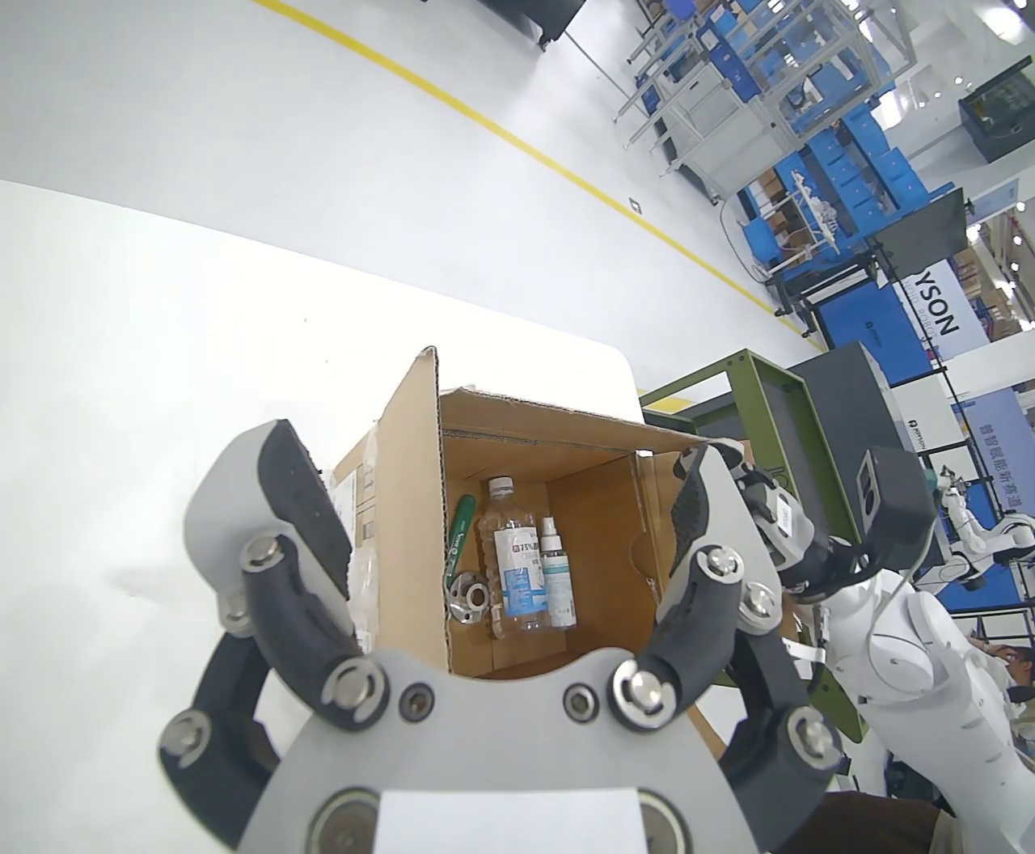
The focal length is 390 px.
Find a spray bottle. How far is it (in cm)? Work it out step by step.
Position in the image: (557, 580)
Edges: (548, 516), (565, 629)
Apparent span = sqrt((565 - 548)^2 + (629 - 516)^2) = 114 px
Real span: about 13.8 cm
Depth = focal length * real span / apparent span = 390 * 13.8 / 114 = 47.2 cm
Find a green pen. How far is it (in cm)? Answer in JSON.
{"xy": [460, 529], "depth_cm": 45.5}
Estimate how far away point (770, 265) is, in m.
4.203
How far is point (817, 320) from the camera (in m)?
4.554
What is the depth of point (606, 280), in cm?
217.0
